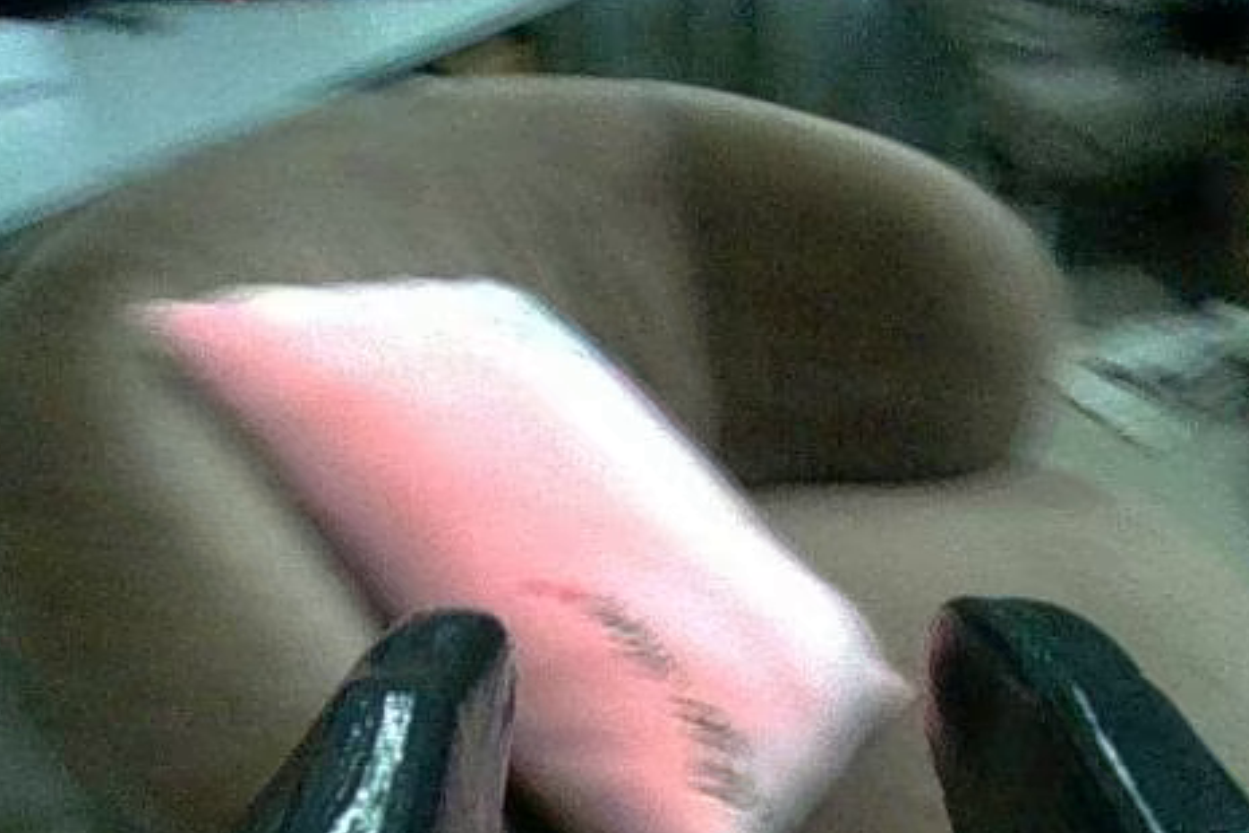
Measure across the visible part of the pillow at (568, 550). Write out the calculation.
True size ~ 35.0 cm
Endpoints: (361, 288), (786, 826)
Size in pixels = sqrt((786 - 361)**2 + (826 - 288)**2) = 686 px
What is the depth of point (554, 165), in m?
0.83
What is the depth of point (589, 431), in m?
0.58
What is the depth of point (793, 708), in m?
0.53
